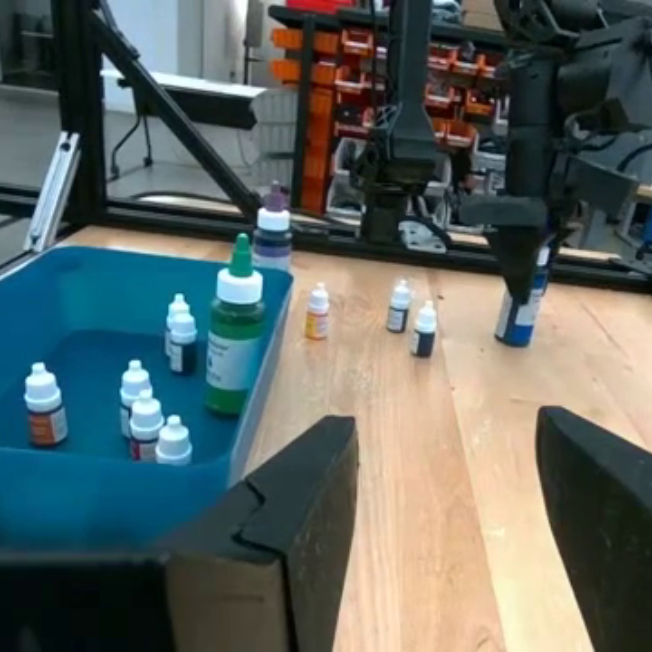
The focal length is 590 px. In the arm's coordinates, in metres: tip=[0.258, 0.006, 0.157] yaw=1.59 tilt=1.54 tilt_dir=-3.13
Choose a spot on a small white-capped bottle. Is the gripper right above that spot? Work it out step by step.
Small white-capped bottle: pixel (174, 446)
Spot straight below the gripper: below the image
Error right in the image ≈ -0.104 m
Error up in the image ≈ 0.148 m
Image right, in the arm's axes = (cos(yaw), sin(yaw)) = (cos(1.59), sin(1.59)) = (-0.019, 1.000)
Image up, in the arm's axes = (-sin(yaw), cos(yaw)) = (-1.000, -0.019)
Move = error right × image right + error up × image up = -0.104 × (-0.019, 1.000) + 0.148 × (-1.000, -0.019) = (-0.146, -0.107) m
Target = tip + move = (0.258, 0.006) + (-0.146, -0.107) = (0.112, -0.101) m
Length of the move = √((-0.146)² + (-0.107)²) = 0.181 m
Lined up (within 0.02 m)? 0.181 ≥ 0.02, so no
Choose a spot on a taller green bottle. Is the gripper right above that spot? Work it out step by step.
Taller green bottle: pixel (238, 306)
Spot straight below the gripper: below the image
Error right in the image ≈ -0.094 m
Error up in the image ≈ 0.230 m
Image right, in the arm's axes = (cos(yaw), sin(yaw)) = (cos(1.59), sin(1.59)) = (-0.019, 1.000)
Image up, in the arm's axes = (-sin(yaw), cos(yaw)) = (-1.000, -0.019)
Move = error right × image right + error up × image up = -0.094 × (-0.019, 1.000) + 0.230 × (-1.000, -0.019) = (-0.228, -0.098) m
Target = tip + move = (0.258, 0.006) + (-0.228, -0.098) = (0.030, -0.092) m
Length of the move = √((-0.228)² + (-0.098)²) = 0.248 m
Lined up (within 0.02 m)? 0.248 ≥ 0.02, so no
